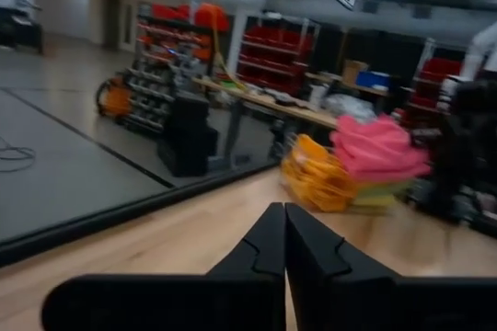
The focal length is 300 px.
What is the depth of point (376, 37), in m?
4.028
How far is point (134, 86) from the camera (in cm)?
348.3
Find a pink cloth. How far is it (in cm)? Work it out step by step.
Pixel: (378, 156)
Endpoints: (335, 149), (413, 147)
Apparent size = √((413 − 335)² + (149 − 147)²) = 78 px
Actual size ≈ 15.3 cm
Distance from the camera = focal length × actual size / apparent size = 300 × 15.3 / 78 = 58.8 cm
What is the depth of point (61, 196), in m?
2.001
